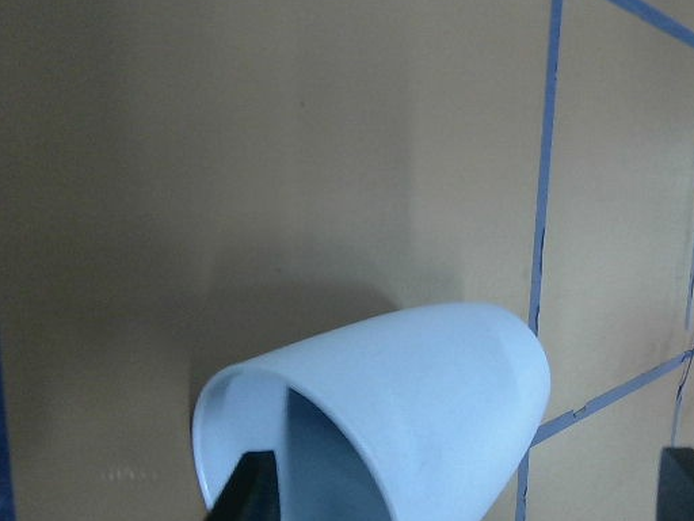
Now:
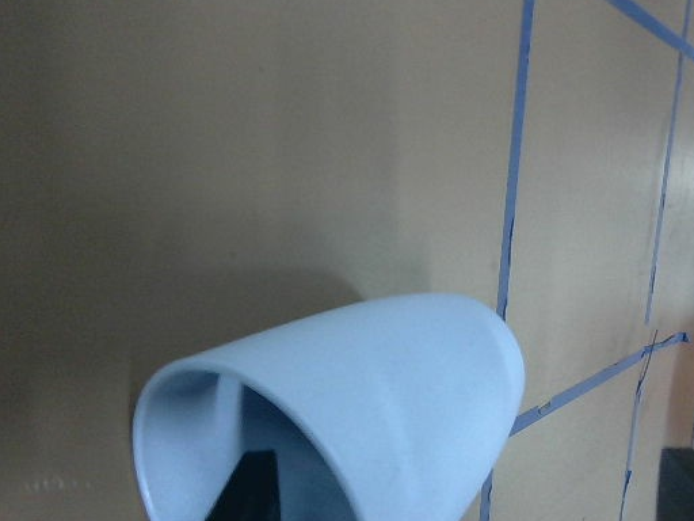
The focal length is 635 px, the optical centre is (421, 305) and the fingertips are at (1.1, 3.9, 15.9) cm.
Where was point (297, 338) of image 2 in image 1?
[335, 347]
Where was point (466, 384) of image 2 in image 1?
[490, 387]
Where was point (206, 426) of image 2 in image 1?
[257, 425]
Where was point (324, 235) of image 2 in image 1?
[360, 249]
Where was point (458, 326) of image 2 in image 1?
[485, 333]
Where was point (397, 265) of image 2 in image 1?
[431, 275]
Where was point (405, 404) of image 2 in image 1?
[433, 406]
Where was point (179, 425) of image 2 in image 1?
[234, 424]
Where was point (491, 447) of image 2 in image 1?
[514, 447]
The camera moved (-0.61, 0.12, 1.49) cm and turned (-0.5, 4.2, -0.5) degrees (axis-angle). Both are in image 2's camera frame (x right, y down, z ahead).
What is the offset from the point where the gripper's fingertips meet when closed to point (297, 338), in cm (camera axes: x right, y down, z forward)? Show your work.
In image 1: (335, 347)
Lens distortion: small, but the shift is too small to rely on once the turn is undone
Depth by eye: about 15.2 cm
Right of the camera = (x - centre x) * depth / focal length = (297 - 421) * 15.2 / 635 = -3.0 cm
Down from the camera = (y - centre y) * depth / focal length = (338 - 305) * 15.2 / 635 = 0.8 cm
Offset = (right, down, depth) - fingertips = (-3.0, 0.8, 15.2) - (1.1, 3.9, 15.9) = (-4.1, -3.1, -0.7) cm
Between the fingers? no
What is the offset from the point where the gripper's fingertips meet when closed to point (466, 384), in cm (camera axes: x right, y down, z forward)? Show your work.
In image 1: (490, 387)
Lens distortion: small
Without the rotation = (490, 387) rotated by (0.5, -4.2, 0.5) degrees = (442, 381)
Parallax in x = 442 - 466 = -24 px
Pixels from centre = 442 - 421 = 21 px
Depth = (focal length * move right - pixels from centre * move ahead) / parallax = (635 * (-0.61) - 21 * 1.49) / (-24) = (-387.35 - 31.29) / (-24) = -418.64 / (-24) = 17.4 cm
Right of the camera = (x - centre x) * depth / focal length = (466 - 421) * 17.4 / 635 = 1.2 cm
Down from the camera = (y - centre y) * depth / focal length = (384 - 305) * 17.4 / 635 = 2.2 cm
Offset = (right, down, depth) - fingertips = (1.2, 2.2, 17.4) - (1.1, 3.9, 15.9) = (0.1, -1.7, 1.5) cm
Between the fingers? no
